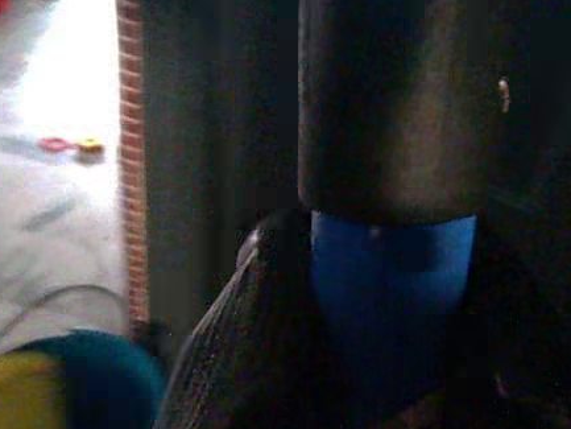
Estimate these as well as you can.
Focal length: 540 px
Along the camera's viewing axis, pixel <305, 246> is seven centimetres out.
Of pixel <212, 33> and pixel <410, 24>, the lower depth value goes to pixel <410, 24>.
The distance between the lens and pixel <160, 75> is sixty centimetres.
The camera's distance to pixel <431, 166> comes out to six centimetres.
Measured in 3D, the distance from pixel <431, 166> to pixel <160, 75> is fifty-eight centimetres.
The scene depth at pixel <141, 126> is sixty-four centimetres.
Pixel <199, 112> and pixel <212, 33> sit about ten centimetres from each other.
